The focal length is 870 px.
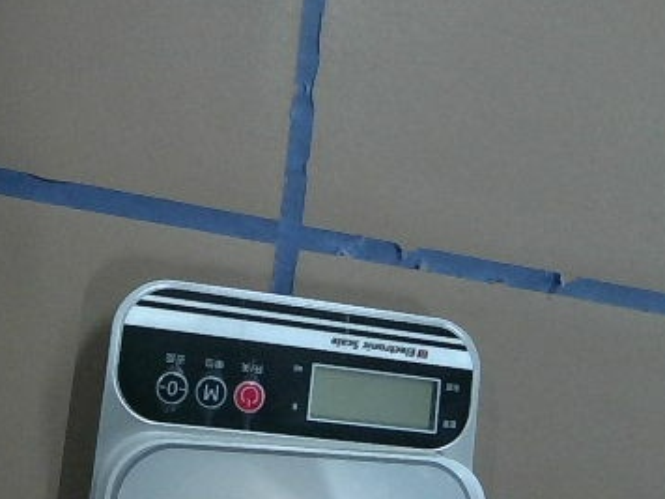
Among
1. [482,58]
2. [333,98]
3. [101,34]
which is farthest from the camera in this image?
[482,58]

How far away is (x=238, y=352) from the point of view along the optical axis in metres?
0.318

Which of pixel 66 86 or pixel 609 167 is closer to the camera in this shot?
pixel 66 86

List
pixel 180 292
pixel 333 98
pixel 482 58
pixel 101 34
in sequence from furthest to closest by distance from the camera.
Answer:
pixel 482 58, pixel 333 98, pixel 101 34, pixel 180 292

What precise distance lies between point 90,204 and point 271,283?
78mm

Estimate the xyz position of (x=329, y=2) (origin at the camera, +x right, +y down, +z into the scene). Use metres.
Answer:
(-0.002, -0.103, 0.371)

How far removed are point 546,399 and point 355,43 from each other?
6.87 inches

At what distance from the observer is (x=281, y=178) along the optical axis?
13.94 inches

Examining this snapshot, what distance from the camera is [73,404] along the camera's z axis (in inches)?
12.29

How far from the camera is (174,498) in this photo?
28.9 centimetres

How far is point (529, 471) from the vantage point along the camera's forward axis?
0.382 m

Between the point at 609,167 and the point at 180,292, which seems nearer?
the point at 180,292

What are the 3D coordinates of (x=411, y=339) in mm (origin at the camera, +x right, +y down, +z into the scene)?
(31, 35, 344)

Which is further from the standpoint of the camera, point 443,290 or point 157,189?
point 443,290

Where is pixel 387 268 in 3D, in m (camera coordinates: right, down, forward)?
(0.023, 0.008, 0.368)

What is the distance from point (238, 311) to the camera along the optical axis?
320 mm

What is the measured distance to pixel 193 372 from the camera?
1.018 ft

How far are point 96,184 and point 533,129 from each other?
0.197 m

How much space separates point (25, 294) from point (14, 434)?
5.1 cm

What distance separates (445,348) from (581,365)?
8.3 cm

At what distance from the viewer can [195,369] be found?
31.1 cm

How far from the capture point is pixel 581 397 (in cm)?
39.6

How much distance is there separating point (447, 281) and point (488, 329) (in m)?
0.028
